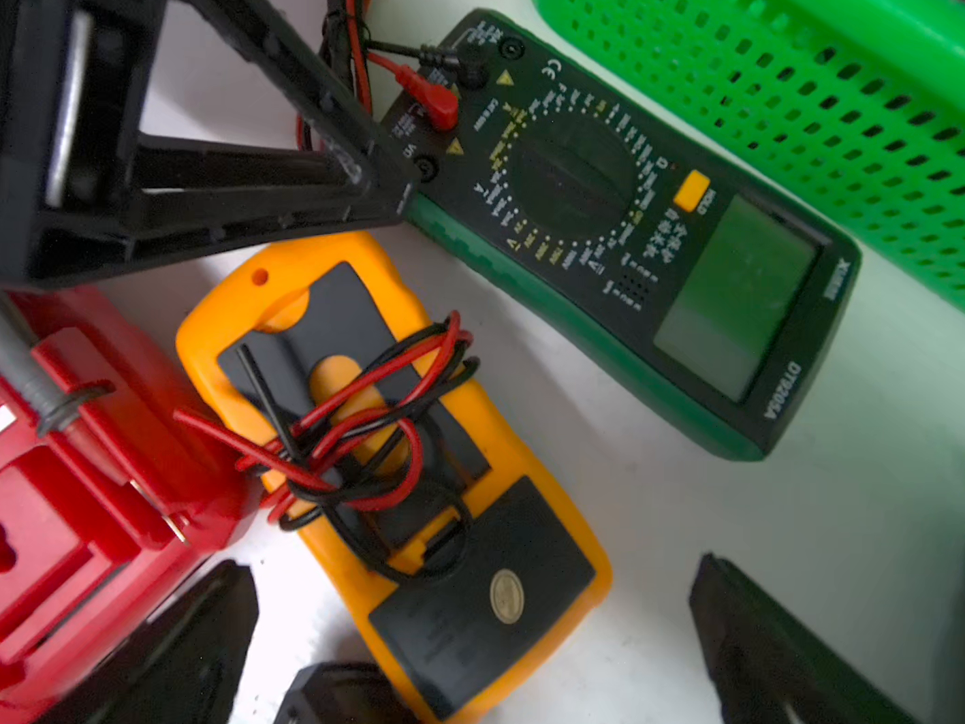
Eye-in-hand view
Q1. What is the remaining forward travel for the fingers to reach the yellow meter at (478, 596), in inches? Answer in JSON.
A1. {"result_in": 0.7}

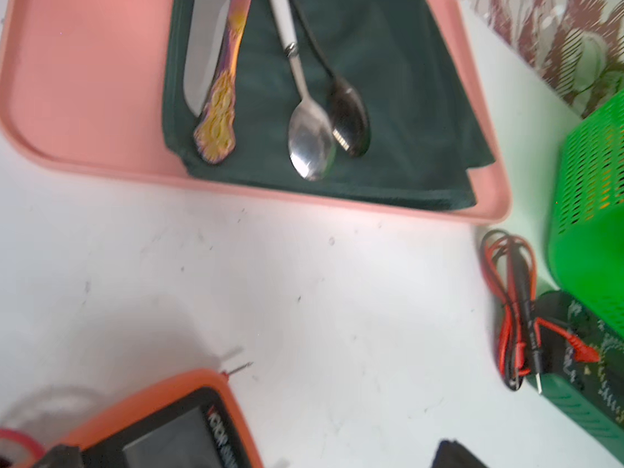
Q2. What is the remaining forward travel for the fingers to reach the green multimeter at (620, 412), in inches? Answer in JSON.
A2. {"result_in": 5.0}

